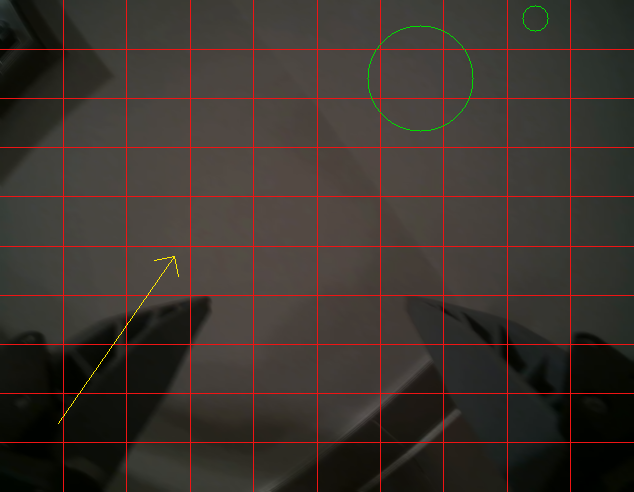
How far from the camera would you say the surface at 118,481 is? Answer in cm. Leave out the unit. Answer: 50.2
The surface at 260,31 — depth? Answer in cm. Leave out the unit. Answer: 39.7
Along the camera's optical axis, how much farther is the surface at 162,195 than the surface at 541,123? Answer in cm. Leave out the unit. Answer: 25.0
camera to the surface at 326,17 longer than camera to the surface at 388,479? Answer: no
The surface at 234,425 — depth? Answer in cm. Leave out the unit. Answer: 53.1
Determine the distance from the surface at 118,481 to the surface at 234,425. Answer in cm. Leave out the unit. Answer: 30.3
